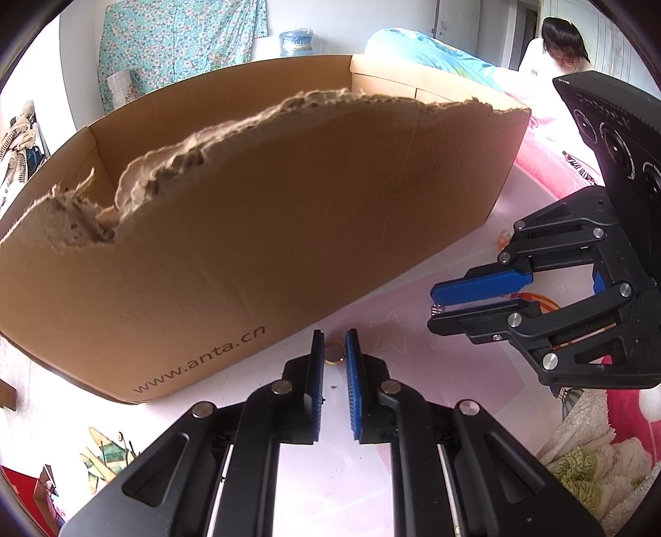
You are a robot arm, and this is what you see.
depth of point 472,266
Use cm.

Approximately 15.5 cm.

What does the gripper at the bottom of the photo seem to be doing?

Picking up a small round object

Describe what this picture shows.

A black gripper with blue pads closes around a small round object on a pink and white surface, next to a torn cardboard box, with a second gripper on the right and a dark-haired person in the background.

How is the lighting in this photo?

Bright, with pale, washed-out areas

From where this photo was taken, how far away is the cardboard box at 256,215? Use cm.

6.2 cm from the camera.

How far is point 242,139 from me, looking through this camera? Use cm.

Approximately 4.4 cm.

